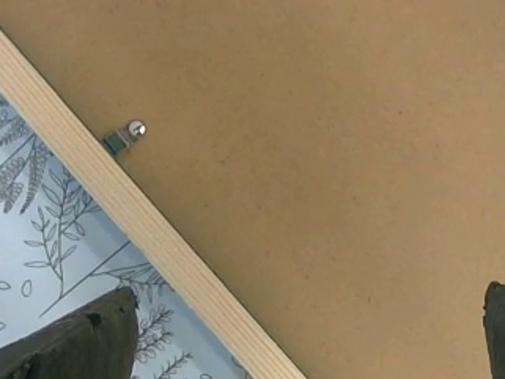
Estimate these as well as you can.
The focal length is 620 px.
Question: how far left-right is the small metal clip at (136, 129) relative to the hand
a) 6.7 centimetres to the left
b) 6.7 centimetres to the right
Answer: a) 6.7 centimetres to the left

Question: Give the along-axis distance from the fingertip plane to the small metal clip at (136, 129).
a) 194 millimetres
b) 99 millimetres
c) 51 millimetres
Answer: b) 99 millimetres

